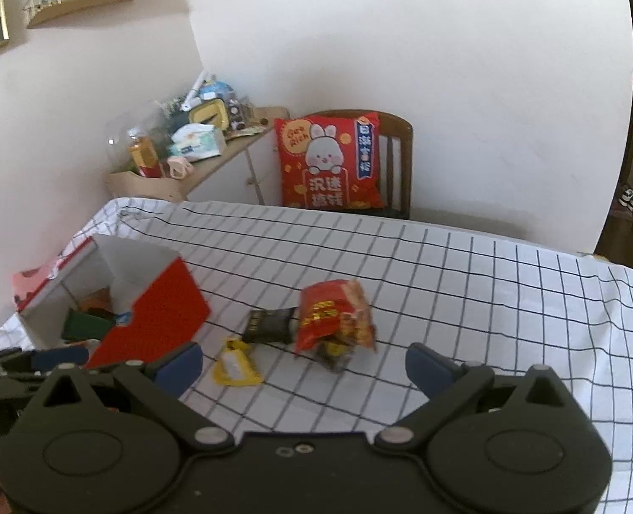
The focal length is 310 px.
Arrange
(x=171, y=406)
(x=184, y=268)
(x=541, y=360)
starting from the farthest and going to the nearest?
(x=184, y=268)
(x=541, y=360)
(x=171, y=406)

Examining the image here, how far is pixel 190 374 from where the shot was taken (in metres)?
0.10

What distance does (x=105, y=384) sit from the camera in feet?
0.22

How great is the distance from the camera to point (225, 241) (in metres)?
0.56

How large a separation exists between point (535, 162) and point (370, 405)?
3.302ft

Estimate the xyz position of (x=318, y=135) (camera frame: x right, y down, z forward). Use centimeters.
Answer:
(0.9, -39.9, 98.0)

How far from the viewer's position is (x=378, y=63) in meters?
0.87

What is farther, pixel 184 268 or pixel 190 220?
pixel 190 220

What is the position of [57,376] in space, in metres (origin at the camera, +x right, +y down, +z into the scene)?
(-0.073, 0.033, 0.061)

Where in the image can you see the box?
(156,312)

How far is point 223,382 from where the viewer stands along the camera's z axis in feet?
1.07

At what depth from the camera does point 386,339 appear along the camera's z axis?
348 millimetres

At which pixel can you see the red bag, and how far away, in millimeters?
(331, 316), 317 millimeters

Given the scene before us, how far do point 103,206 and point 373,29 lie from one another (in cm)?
101.2

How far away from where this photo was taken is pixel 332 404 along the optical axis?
0.975 ft

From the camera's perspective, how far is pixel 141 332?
313mm

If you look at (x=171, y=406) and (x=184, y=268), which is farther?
(x=184, y=268)

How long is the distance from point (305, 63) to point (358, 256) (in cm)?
84.4

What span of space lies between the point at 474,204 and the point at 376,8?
0.77m
